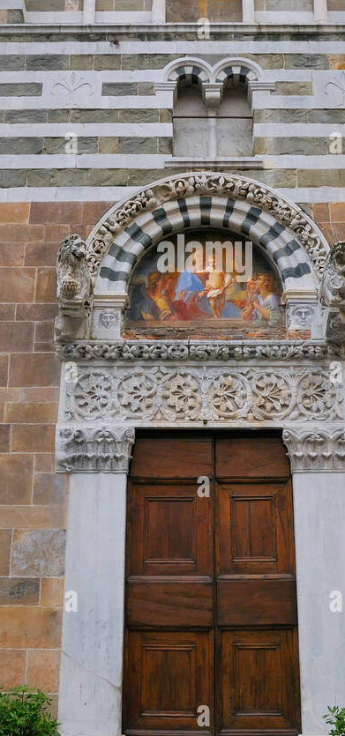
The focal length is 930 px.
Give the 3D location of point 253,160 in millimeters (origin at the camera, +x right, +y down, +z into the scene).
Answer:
(923, -2359, 10391)

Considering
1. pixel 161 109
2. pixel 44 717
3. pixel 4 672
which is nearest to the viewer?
pixel 44 717

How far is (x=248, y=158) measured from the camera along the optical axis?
10.5 m

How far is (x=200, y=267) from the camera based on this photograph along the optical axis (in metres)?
10.4

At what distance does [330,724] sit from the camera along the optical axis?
836cm

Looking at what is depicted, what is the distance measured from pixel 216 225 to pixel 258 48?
2.37 m

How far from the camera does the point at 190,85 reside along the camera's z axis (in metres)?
11.0

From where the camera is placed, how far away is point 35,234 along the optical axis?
1025 centimetres

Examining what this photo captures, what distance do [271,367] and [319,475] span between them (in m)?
1.22

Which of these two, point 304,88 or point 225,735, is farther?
point 304,88

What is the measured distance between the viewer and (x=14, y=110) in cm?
1074

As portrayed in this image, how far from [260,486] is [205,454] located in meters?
0.66

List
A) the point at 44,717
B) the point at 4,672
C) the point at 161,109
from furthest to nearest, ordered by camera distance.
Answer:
the point at 161,109, the point at 4,672, the point at 44,717

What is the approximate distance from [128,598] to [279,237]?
4.13 metres

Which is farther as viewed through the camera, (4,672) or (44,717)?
(4,672)

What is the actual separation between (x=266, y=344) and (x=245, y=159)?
7.41 feet

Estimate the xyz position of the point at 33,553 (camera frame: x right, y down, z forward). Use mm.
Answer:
(-1351, 1804, 9273)

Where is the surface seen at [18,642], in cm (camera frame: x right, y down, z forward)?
(-146, 260, 908)

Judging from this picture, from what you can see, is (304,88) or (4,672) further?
(304,88)

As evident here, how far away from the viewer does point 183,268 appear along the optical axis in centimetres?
1039

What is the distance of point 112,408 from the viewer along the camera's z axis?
9.62 m

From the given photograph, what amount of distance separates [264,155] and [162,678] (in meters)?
5.68

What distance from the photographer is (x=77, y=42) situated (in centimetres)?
1096
